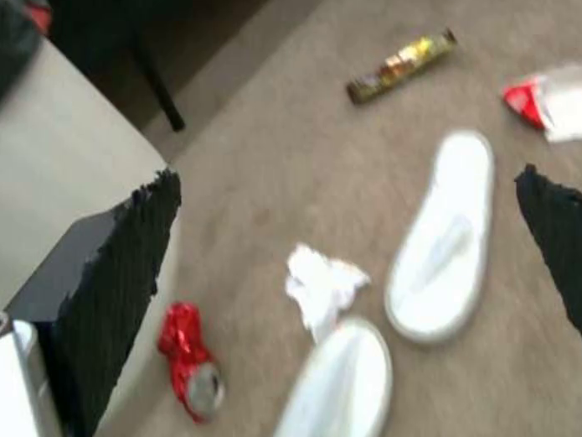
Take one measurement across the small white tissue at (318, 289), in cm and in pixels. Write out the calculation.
True size ≈ 10.3 cm
Edge pixels: (287, 265), (343, 309)
Size in pixels = √((343 - 287)² + (309 - 265)²) = 71 px
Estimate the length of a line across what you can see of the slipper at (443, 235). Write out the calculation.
True size ≈ 9.6 cm
Edge pixels: (412, 225), (485, 250)
Size in pixels = √((485 - 412)² + (250 - 225)²) = 77 px
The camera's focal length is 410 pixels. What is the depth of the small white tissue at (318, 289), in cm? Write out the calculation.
Distance = focal length · true size / size in pixels = 410 · 10.3 / 71 = 59.5 cm
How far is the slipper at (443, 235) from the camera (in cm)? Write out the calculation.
Distance = focal length · true size / size in pixels = 410 · 9.6 / 77 = 51.1 cm
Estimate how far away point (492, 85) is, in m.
0.67
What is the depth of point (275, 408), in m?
0.49
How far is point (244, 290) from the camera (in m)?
0.60
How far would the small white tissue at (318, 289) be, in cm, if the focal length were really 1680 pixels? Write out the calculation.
Distance = focal length · true size / size in pixels = 1680 · 10.3 / 71 = 243.7 cm
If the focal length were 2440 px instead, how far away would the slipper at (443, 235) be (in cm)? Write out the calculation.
Distance = focal length · true size / size in pixels = 2440 · 9.6 / 77 = 304.2 cm
